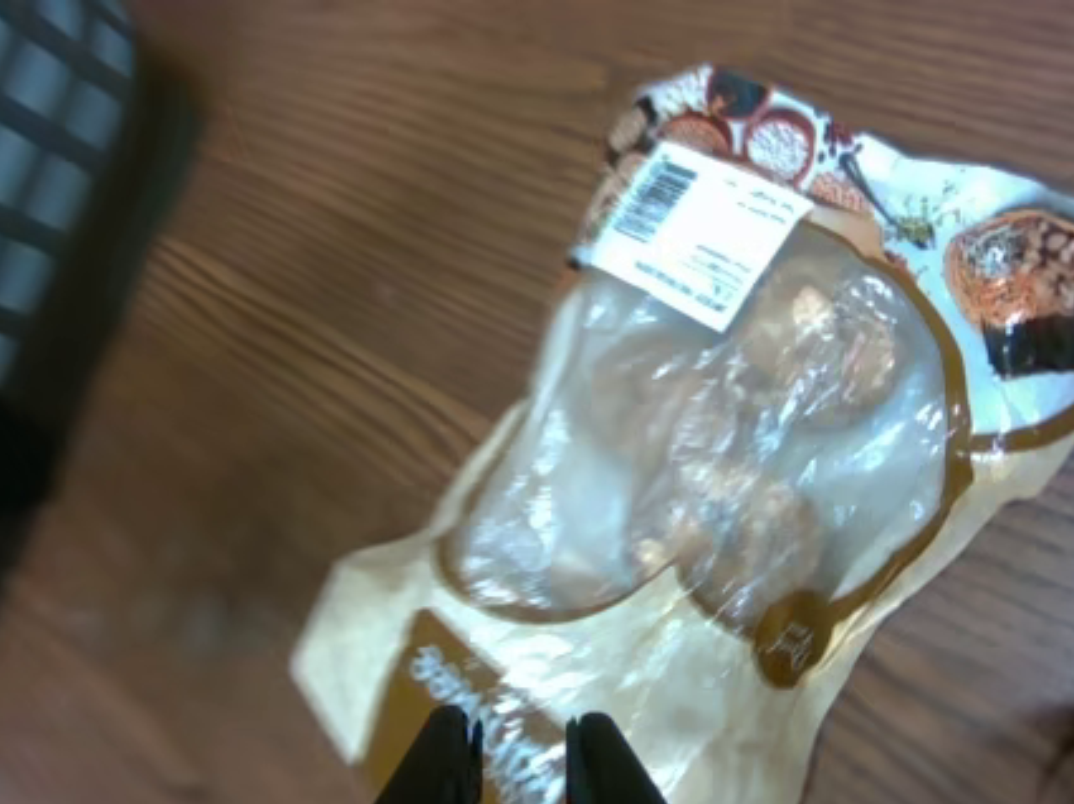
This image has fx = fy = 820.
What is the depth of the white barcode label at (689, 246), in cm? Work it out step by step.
Actual size ≈ 4.0 cm
Edges: (661, 298), (734, 165)
Size in pixels = √((734 - 661)² + (298 - 165)²) = 152 px
Depth = focal length · actual size / size in pixels = 820 · 4.0 / 152 = 21.6 cm
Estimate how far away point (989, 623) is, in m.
0.189
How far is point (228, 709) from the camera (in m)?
0.290
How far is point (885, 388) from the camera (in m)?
0.186
